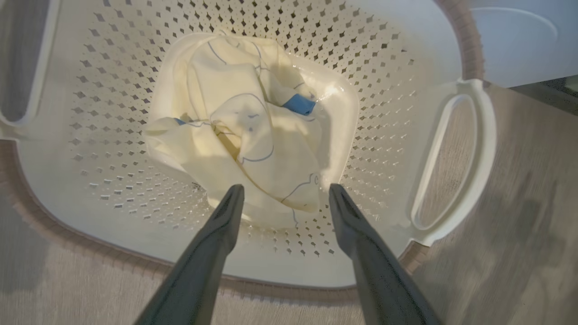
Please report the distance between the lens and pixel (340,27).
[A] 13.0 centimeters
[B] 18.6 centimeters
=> [B] 18.6 centimeters
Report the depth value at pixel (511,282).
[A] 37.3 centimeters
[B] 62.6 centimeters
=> [A] 37.3 centimeters
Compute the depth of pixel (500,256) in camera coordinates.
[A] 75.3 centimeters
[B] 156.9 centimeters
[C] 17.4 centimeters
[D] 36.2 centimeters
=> [D] 36.2 centimeters
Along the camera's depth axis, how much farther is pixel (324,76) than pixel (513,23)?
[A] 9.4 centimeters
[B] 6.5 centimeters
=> [A] 9.4 centimeters
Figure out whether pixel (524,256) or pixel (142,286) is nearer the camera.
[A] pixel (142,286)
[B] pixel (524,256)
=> [A] pixel (142,286)
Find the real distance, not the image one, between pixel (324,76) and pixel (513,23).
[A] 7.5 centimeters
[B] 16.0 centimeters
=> [B] 16.0 centimeters
